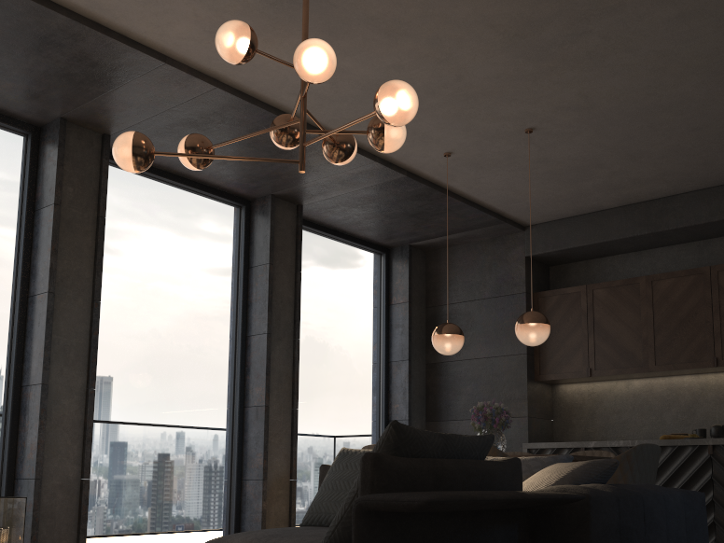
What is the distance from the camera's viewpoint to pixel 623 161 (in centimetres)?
642

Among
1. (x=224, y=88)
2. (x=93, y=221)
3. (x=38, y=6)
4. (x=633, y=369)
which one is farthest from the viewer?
(x=633, y=369)

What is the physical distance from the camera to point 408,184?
22.5 feet

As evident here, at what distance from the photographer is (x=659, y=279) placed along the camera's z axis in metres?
7.17

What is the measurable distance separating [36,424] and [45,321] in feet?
2.17

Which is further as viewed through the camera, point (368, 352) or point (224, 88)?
point (368, 352)

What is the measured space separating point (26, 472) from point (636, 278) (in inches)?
204

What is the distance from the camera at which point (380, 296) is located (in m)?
8.52

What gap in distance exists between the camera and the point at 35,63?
16.6 feet

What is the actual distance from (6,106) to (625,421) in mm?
5654

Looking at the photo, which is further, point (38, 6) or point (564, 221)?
point (564, 221)

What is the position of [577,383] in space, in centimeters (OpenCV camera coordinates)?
(209, 109, 785)

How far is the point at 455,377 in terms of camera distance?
821 cm

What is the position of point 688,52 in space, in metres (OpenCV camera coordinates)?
(1.88, -1.25, 4.83)

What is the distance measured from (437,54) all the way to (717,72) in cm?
171

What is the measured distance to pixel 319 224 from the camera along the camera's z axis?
7.94 meters

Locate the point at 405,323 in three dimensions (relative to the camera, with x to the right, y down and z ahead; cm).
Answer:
(44, 53, 835)

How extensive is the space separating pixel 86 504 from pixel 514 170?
13.2 ft

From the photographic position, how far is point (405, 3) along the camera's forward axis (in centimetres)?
443

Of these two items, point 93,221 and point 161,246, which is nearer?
point 93,221

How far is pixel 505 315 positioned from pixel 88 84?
14.4 ft

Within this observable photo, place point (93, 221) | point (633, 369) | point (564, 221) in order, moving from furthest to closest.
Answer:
point (564, 221) → point (633, 369) → point (93, 221)

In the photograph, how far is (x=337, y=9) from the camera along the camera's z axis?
4507mm
